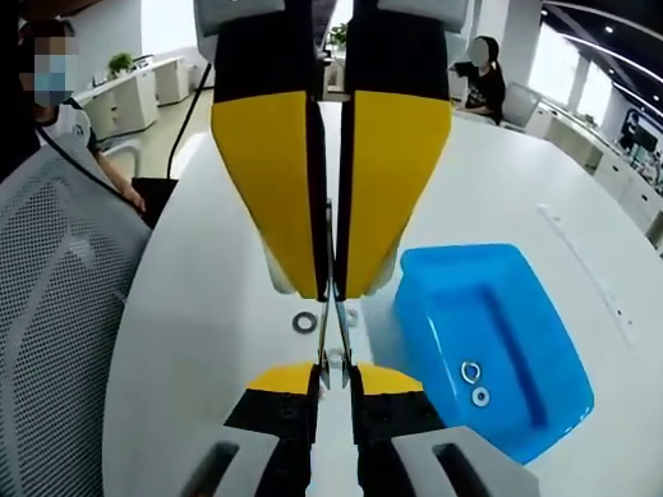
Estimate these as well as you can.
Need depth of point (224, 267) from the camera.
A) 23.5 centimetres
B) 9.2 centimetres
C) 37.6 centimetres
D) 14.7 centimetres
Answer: A
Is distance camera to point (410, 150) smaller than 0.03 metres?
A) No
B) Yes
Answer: A
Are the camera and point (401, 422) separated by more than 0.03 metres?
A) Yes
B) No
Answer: A
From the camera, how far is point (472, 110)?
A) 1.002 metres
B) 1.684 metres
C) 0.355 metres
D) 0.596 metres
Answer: B
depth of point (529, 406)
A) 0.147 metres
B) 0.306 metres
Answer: A
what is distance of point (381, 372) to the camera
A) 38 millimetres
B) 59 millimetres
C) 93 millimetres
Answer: C
